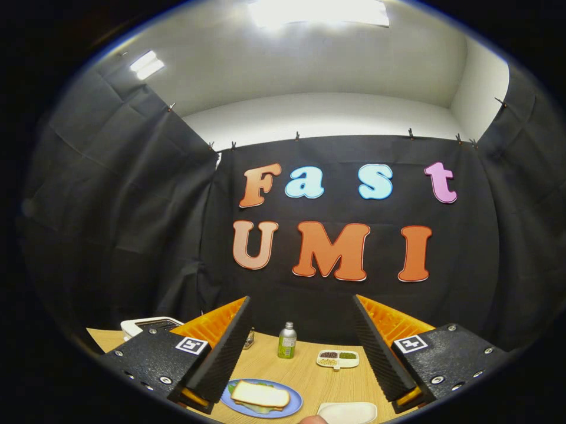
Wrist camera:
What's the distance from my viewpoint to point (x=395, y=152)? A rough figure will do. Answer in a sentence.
Point (x=395, y=152) sits 110 centimeters from the camera.
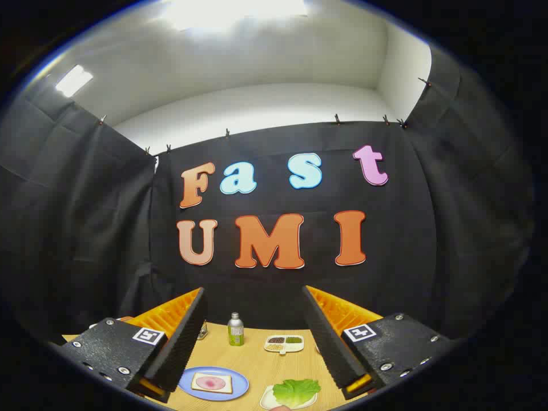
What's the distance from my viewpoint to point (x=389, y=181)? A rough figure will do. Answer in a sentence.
Point (x=389, y=181) sits 100 centimeters from the camera.
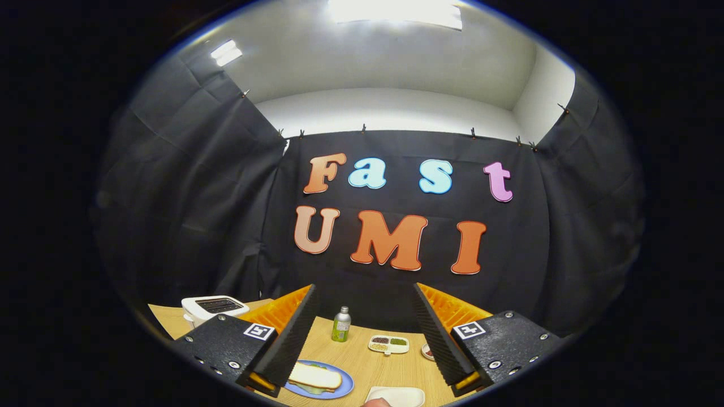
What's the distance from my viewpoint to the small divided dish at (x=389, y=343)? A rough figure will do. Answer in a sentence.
The small divided dish at (x=389, y=343) sits 55 centimeters from the camera.
